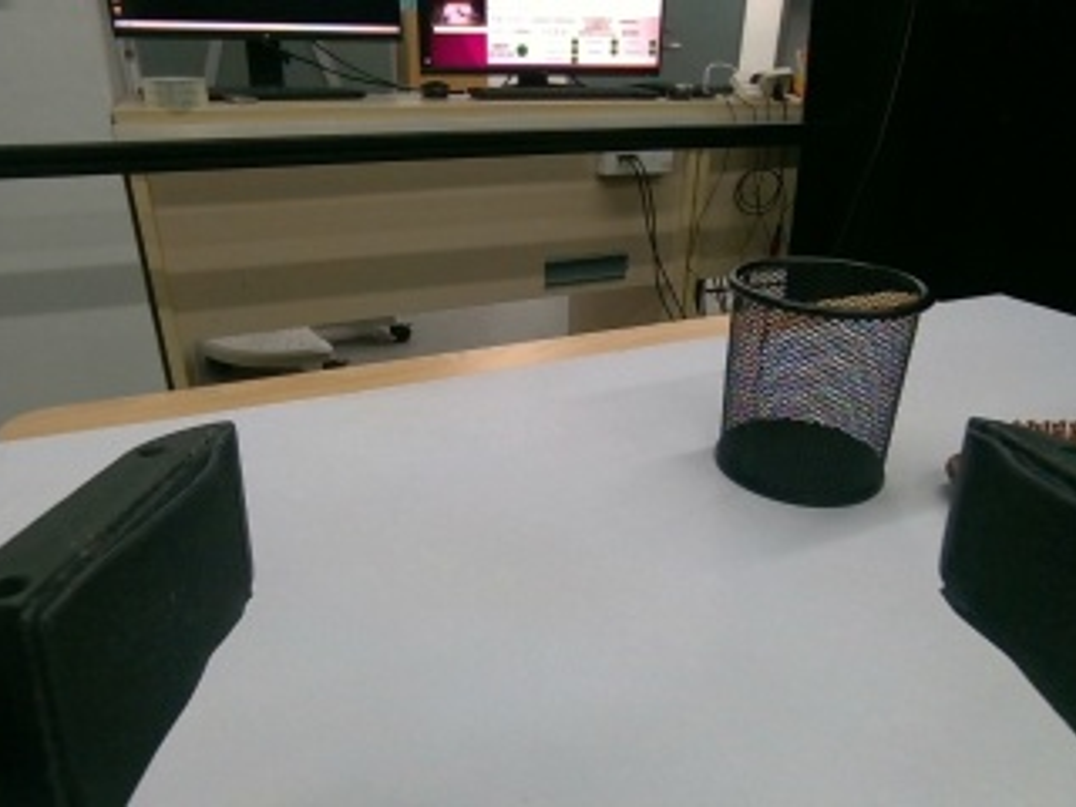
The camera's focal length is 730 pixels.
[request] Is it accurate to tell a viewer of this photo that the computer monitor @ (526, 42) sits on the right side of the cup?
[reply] no
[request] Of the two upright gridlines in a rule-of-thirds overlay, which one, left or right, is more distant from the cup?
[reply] left
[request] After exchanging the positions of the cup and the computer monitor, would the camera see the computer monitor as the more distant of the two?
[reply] no
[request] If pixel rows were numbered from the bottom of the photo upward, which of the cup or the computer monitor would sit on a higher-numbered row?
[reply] the computer monitor
